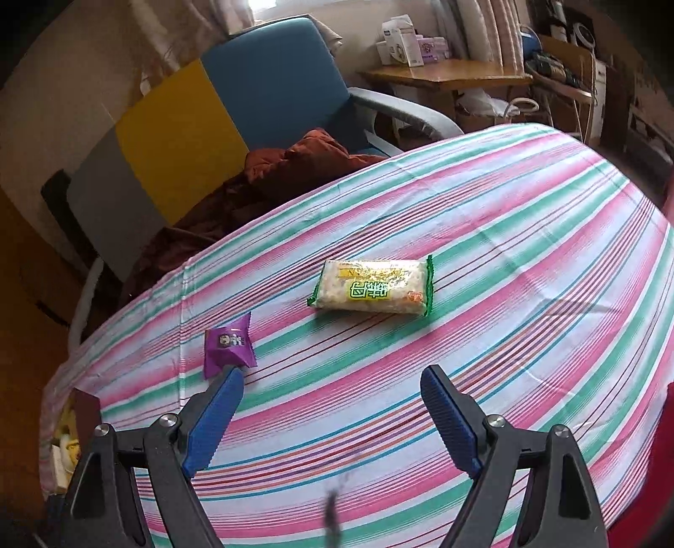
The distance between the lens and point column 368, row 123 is 1008 mm.
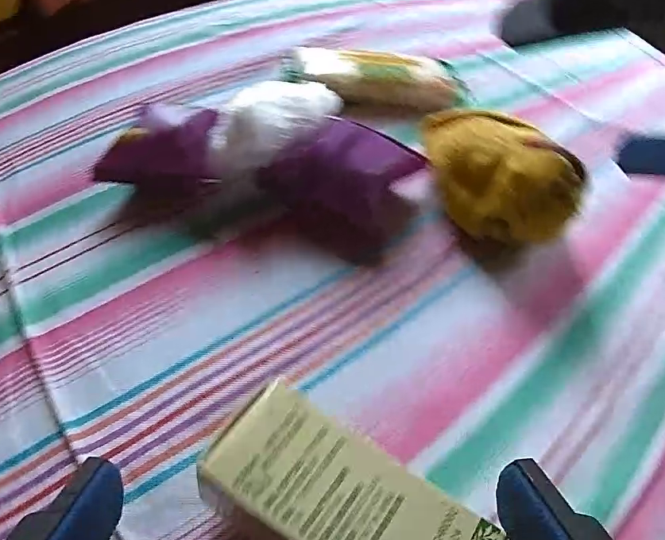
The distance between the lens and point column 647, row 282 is 211 mm.
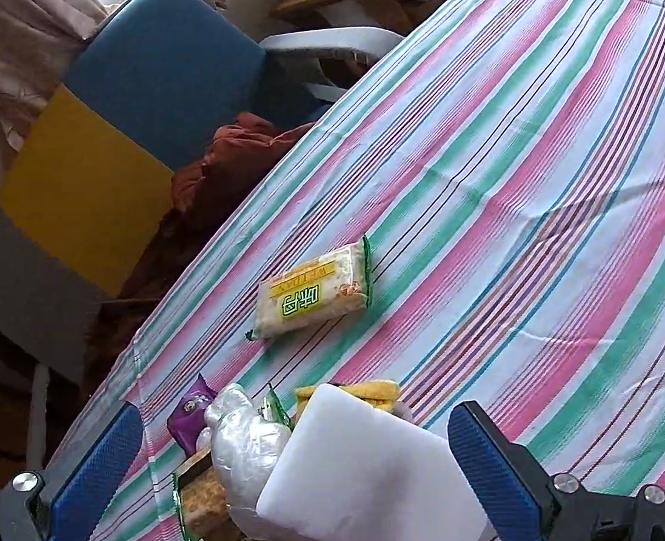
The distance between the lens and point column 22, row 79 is 674 mm.
